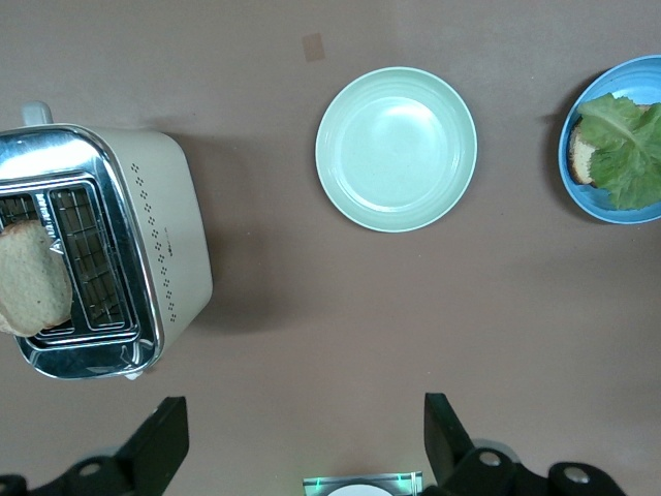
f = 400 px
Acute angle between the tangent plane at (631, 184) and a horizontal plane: 17 degrees
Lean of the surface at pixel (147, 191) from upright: 1 degree
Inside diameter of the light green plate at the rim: 0.185 m
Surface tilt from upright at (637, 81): 76 degrees
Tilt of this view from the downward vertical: 14 degrees
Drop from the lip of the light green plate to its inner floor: 0.014 m
